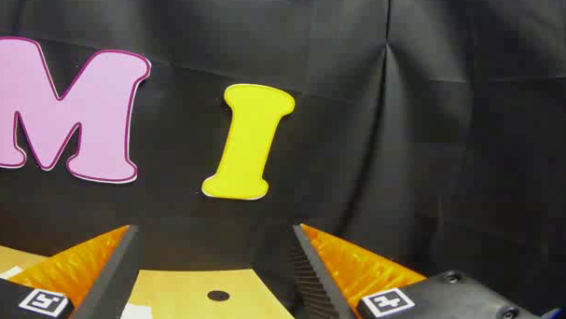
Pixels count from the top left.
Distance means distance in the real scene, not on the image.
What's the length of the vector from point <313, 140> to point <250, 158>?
approximately 18.7 cm
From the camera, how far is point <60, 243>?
approximately 57.0 cm
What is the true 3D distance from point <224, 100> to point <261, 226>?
approximately 40.9 cm
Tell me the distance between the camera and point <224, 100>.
approximately 63.2 cm
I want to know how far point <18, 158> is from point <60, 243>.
approximately 28.3 cm
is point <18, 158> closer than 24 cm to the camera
no
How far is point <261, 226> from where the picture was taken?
approximately 81.4 cm
